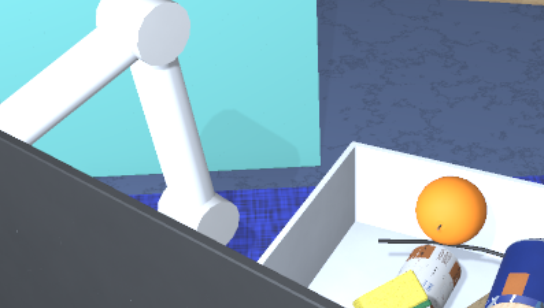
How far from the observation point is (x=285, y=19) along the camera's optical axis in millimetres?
2561

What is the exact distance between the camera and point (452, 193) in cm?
114.4

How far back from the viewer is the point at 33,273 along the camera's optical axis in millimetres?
734

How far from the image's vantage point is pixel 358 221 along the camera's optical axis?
52.43 inches

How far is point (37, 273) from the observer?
0.730 metres

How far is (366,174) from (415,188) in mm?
64

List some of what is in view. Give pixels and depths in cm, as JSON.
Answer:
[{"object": "sponge", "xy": [393, 300], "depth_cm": 99.3}, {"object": "jar", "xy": [533, 297], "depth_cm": 97.8}]

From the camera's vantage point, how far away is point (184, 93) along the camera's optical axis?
105.3cm

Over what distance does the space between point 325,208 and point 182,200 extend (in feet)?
0.620

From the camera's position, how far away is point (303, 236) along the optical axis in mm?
1179

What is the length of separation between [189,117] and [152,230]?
19.01 inches

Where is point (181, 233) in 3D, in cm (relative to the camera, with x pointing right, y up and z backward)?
(-5.1, -4.5, -57.6)

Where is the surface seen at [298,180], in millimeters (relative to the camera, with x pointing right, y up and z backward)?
(70, -70, -2765)

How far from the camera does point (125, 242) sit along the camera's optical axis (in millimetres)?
623
